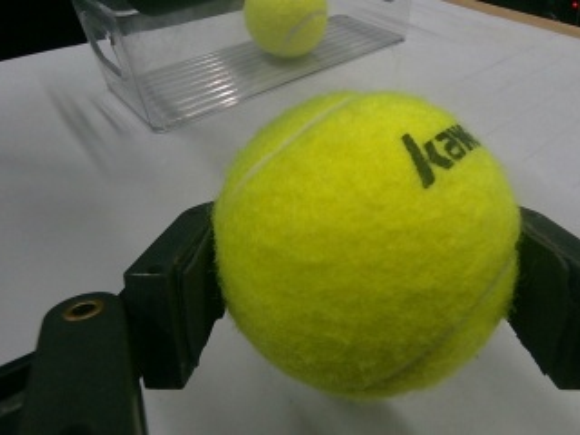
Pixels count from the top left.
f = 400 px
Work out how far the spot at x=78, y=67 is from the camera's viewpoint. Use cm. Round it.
34 centimeters
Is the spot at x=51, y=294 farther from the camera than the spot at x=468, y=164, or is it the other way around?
the spot at x=51, y=294
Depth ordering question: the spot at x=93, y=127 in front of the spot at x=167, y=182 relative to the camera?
no
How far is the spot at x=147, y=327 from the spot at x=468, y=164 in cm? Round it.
6 centimeters
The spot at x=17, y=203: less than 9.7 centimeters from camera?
no
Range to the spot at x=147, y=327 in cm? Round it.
7 centimeters
